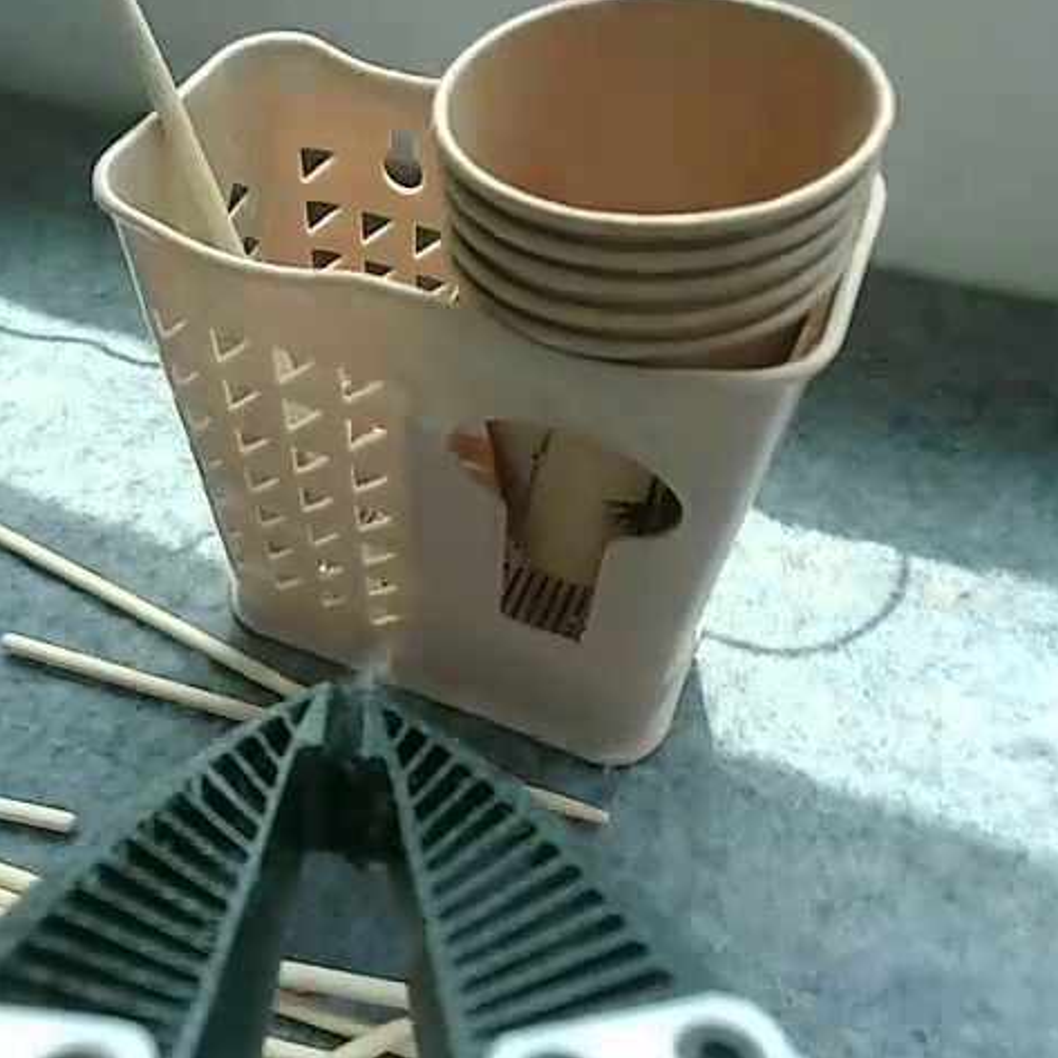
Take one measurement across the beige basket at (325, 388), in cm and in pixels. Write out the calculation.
Physical size ≈ 13.2 cm
Opposite edges: (142, 298), (758, 478)
Size in the image = √((758 - 142)² + (478 - 298)²) = 642 px
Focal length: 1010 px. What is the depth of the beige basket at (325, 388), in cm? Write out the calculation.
Distance from the camera = focal length × physical size / size in the image = 1010 × 13.2 / 642 = 20.8 cm
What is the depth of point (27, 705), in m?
0.307
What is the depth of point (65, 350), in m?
0.407
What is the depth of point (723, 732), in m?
0.297
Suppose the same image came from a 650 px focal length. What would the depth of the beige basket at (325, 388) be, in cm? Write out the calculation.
Distance from the camera = focal length × physical size / size in the image = 650 × 13.2 / 642 = 13.4 cm
